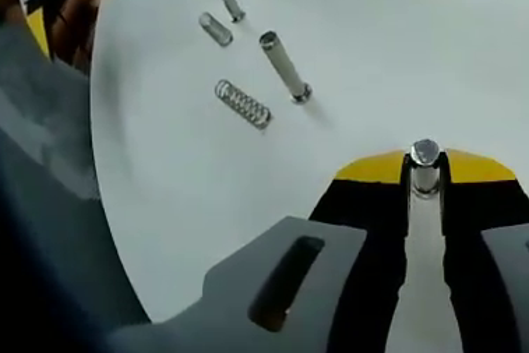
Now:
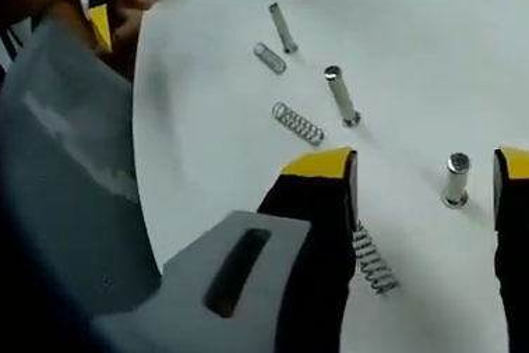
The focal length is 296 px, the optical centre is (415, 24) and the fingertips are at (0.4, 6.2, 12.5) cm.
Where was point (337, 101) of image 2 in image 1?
[279, 73]
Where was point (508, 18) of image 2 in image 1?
out of view
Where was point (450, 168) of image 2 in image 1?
[416, 161]
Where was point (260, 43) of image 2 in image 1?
[206, 14]
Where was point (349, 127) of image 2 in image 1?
[299, 104]
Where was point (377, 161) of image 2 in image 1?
[329, 142]
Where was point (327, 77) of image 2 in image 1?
[263, 46]
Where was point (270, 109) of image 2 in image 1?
[213, 88]
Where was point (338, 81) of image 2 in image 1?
[276, 49]
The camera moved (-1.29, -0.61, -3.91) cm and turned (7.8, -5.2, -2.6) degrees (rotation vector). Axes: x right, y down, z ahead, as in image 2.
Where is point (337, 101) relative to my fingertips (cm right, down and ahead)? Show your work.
Match in image 1: (279, 73)
Lens distortion: too large to triangulate
Estimated depth ~ 21.2 cm
Right of the camera ~ -5.9 cm
Down from the camera ~ 5.8 cm
From the fingertips = (right, down, depth) - fingertips = (-5.9, 5.8, 21.2) - (0.4, 6.2, 12.5) = (-6.3, -0.4, 8.7) cm
Between the fingers? no
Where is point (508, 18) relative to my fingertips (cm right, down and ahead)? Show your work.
Match in image 1: out of view, so can't triangulate
Estimated depth ~ 33.1 cm
Right of the camera ~ 10.8 cm
Down from the camera ~ -0.6 cm
From the fingertips = (right, down, depth) - fingertips = (10.8, -0.6, 33.1) - (0.4, 6.2, 12.5) = (10.4, -6.8, 20.6) cm
Between the fingers? no
